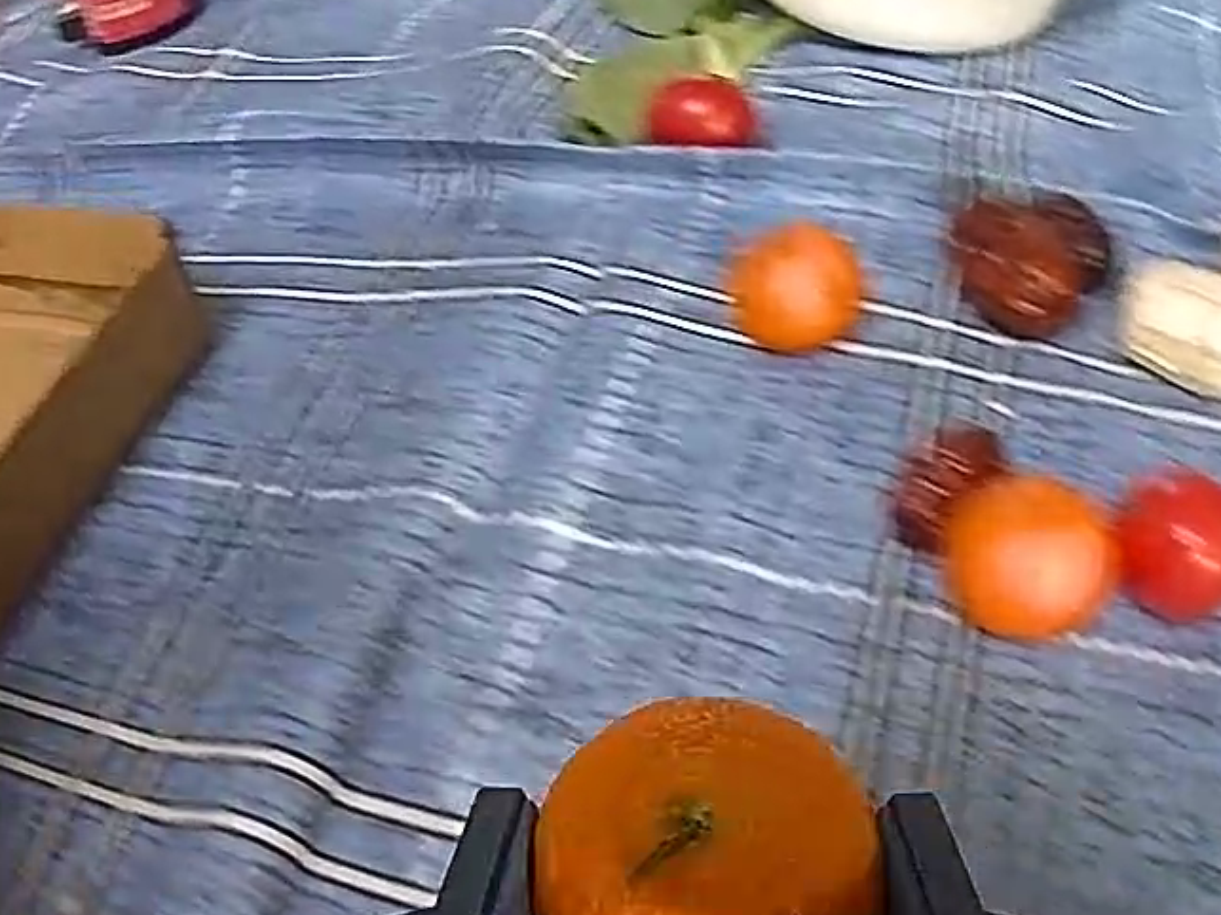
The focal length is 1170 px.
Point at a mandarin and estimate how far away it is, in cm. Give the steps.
Pixel: (709, 876)
Edges: (534, 877), (882, 877)
Size in pixels = 882 - 534 = 348 px
True size: about 3.2 cm
Distance = focal length * true size / size in pixels = 1170 * 3.2 / 348 = 10.8 cm
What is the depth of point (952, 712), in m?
0.212
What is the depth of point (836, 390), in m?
0.270
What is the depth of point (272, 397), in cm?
28.6
